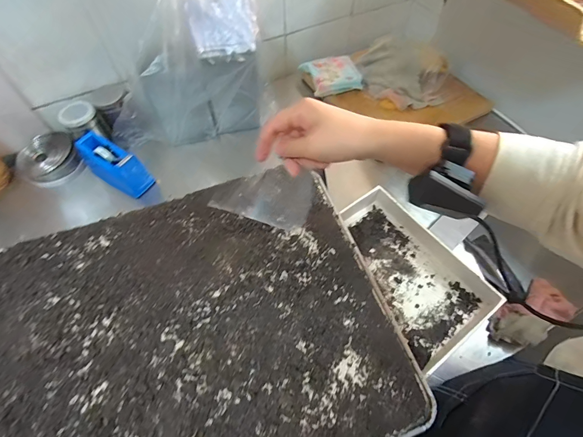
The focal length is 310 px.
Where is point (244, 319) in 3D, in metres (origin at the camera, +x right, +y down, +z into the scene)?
(-0.053, 0.114, 0.353)

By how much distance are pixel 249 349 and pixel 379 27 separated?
93.7 centimetres

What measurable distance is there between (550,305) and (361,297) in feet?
1.215

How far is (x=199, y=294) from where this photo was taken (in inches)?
14.52

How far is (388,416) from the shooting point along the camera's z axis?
1.001ft

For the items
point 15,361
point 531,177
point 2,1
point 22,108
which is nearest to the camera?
point 531,177

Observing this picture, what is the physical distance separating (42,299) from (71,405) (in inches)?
5.15

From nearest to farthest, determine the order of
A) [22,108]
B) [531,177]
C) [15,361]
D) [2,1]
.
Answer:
1. [531,177]
2. [15,361]
3. [2,1]
4. [22,108]

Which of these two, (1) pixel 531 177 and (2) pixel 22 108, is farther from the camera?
(2) pixel 22 108

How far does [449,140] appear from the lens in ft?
1.000

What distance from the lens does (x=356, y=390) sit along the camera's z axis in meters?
0.318

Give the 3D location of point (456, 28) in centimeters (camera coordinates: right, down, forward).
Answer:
(44.1, -50.8, 83.7)

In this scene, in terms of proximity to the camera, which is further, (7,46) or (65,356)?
(7,46)

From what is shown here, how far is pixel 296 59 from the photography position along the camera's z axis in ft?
2.771

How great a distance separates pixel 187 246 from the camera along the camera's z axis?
1.322ft

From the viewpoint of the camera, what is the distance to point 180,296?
36.9 centimetres

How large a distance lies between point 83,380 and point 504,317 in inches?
23.12

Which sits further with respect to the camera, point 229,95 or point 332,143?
point 229,95

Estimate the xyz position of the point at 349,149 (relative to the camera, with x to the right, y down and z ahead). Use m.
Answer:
(0.058, -0.069, 0.314)

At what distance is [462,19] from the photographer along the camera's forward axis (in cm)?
80.7

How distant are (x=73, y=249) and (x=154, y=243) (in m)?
0.105

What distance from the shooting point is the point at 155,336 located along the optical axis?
1.138 ft

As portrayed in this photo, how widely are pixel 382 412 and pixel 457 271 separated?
330 millimetres
